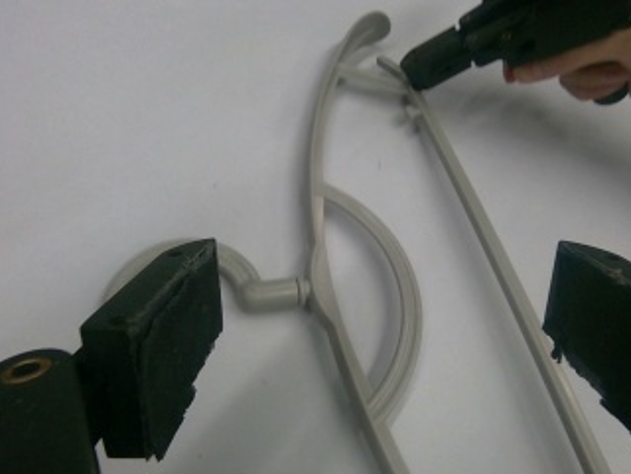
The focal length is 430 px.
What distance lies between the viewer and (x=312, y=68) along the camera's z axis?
30.4 cm

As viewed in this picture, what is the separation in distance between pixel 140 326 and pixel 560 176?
11.93 inches

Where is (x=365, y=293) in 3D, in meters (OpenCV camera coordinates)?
(0.025, 0.028, 0.211)

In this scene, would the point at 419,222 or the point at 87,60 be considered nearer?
the point at 419,222

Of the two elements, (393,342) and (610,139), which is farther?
(610,139)

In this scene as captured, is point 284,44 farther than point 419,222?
Yes

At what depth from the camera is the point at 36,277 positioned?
7.49 inches

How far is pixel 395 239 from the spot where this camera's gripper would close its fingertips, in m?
0.117

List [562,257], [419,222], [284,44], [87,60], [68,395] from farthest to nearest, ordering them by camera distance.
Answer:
[284,44] > [87,60] > [419,222] > [562,257] > [68,395]

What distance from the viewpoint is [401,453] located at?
17.4cm

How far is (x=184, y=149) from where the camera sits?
24.3 cm

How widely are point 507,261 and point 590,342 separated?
0.163 metres

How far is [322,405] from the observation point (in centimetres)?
17.9

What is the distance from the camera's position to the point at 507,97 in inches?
12.95

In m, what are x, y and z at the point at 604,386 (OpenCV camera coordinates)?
(0.055, 0.028, 0.077)

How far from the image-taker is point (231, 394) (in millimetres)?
176

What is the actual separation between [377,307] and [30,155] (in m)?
0.189

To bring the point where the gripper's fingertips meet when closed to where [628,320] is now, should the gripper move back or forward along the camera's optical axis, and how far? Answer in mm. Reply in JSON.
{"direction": "back", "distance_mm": 41}

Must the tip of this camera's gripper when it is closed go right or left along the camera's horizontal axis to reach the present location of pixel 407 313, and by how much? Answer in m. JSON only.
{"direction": "right", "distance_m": 0.027}

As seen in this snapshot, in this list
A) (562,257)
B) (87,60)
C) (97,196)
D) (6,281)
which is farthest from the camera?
(87,60)

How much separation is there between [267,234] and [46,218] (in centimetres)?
10.1

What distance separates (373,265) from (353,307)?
0.088ft

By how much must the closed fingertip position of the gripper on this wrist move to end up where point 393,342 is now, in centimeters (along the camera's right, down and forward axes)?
(1.9, 4.2, 8.7)

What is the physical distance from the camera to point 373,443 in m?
0.171

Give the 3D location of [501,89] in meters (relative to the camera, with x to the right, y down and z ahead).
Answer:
(0.150, -0.118, 0.333)

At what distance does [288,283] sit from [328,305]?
0.021 m

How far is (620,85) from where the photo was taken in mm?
251
